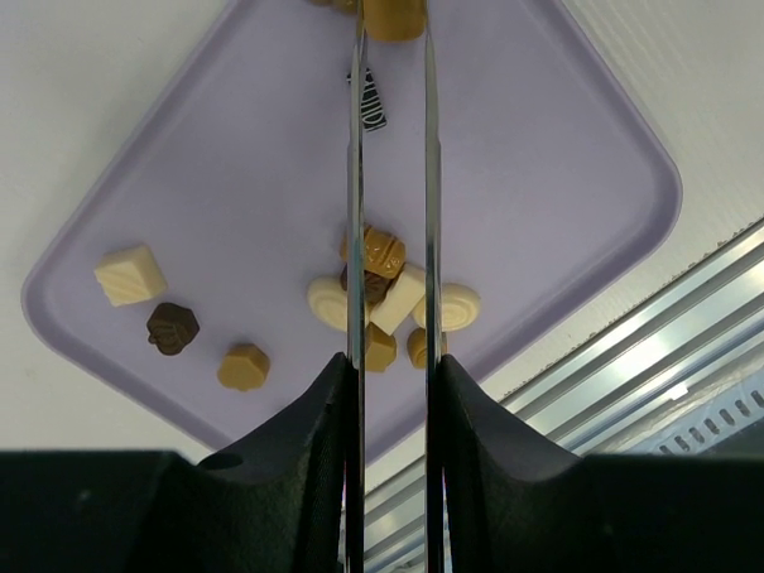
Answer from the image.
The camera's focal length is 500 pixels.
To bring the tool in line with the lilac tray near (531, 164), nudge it right.
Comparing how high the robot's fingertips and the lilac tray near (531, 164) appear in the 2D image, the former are lower.
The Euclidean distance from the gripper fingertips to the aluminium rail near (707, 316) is 9.0 inches.
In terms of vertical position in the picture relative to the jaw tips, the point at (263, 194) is further up.
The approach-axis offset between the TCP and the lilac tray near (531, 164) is 5.0 inches.
